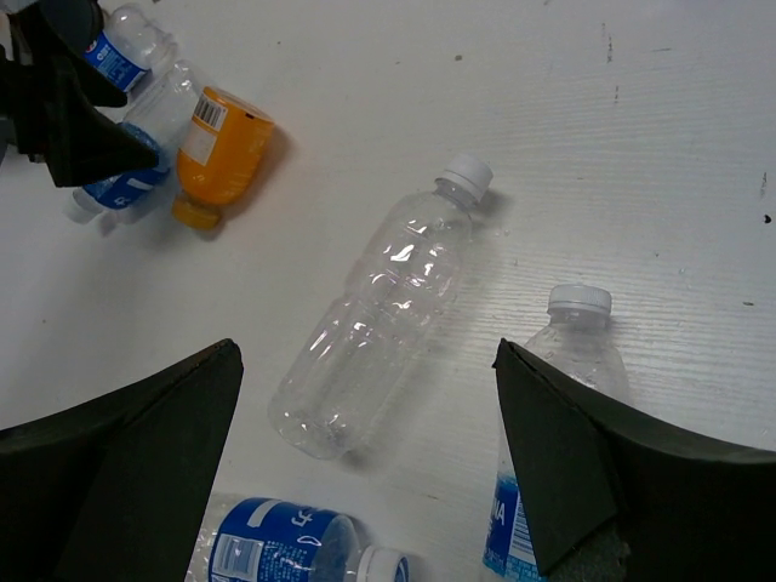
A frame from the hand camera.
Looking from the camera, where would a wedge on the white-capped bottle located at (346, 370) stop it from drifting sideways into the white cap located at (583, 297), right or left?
right

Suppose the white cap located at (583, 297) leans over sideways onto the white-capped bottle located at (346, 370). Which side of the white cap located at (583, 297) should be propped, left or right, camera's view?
left

